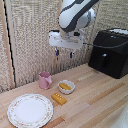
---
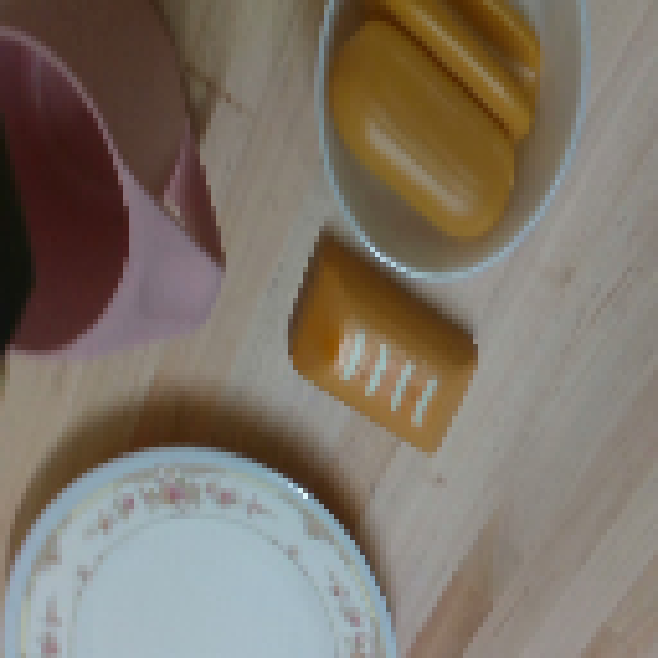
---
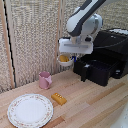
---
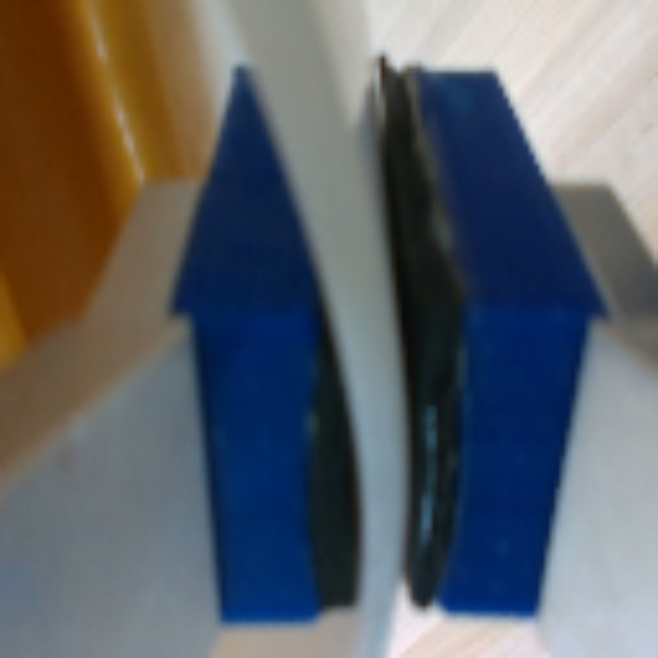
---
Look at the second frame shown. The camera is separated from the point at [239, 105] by 0.303 m.
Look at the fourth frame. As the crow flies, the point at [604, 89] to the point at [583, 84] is 0.009 m.
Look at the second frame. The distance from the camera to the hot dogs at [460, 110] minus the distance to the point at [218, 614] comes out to -0.125 m.
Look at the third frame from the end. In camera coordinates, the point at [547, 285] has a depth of 0.331 m.
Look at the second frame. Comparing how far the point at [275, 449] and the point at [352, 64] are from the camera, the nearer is the point at [352, 64].
